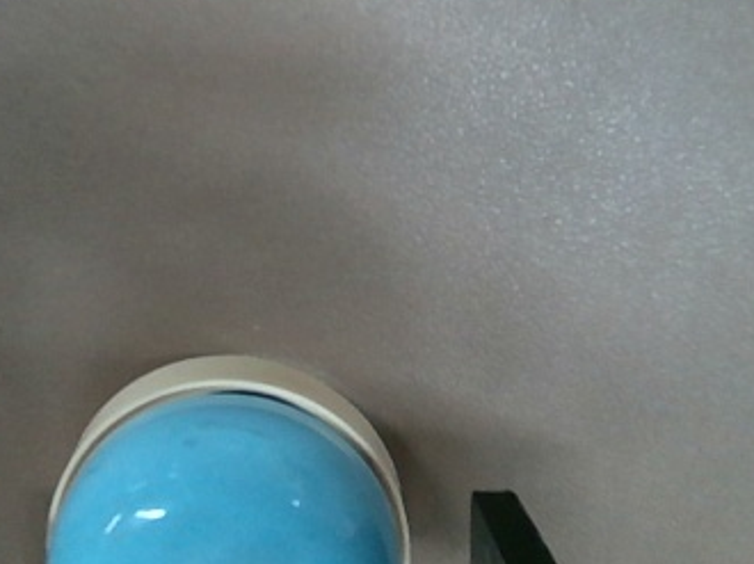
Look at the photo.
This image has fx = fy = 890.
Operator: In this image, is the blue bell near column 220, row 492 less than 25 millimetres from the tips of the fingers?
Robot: no
